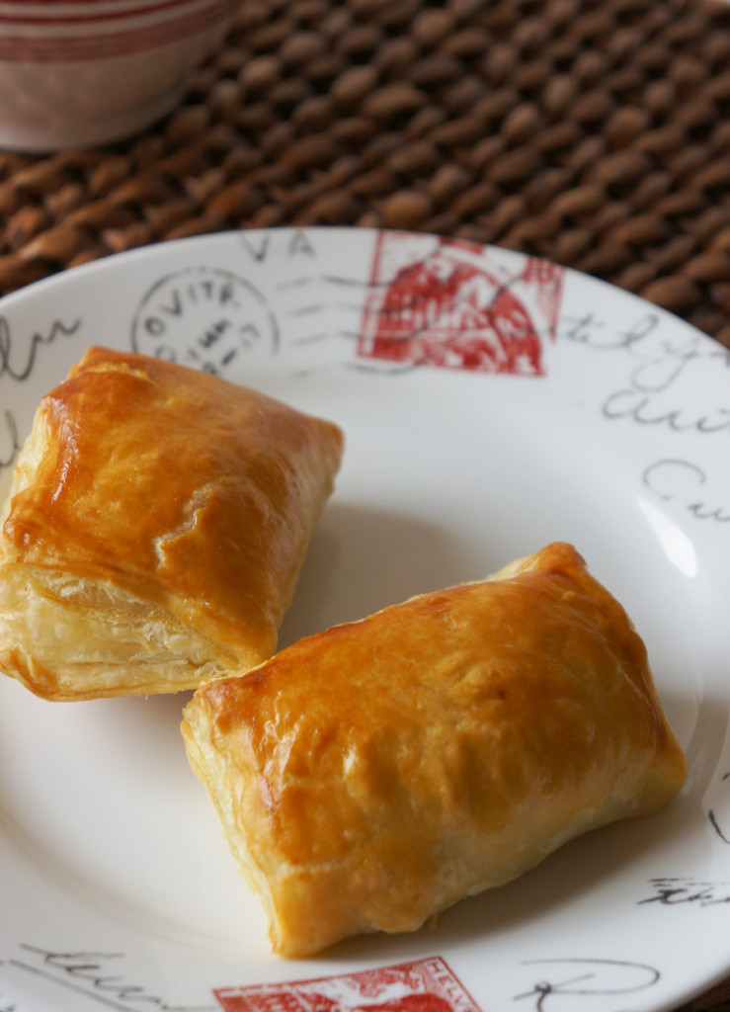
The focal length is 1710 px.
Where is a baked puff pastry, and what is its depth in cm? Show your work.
Location: (433, 750)
Edge pixels: (226, 831), (647, 665)
Span in the image = √((647 - 226)² + (831 - 665)²) = 453 px
Real span ≈ 8.5 cm
Depth = focal length × real span / span in the image = 1710 × 8.5 / 453 = 32.1 cm
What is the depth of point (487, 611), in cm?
33.4
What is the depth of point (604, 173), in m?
0.464
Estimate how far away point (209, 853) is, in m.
0.340
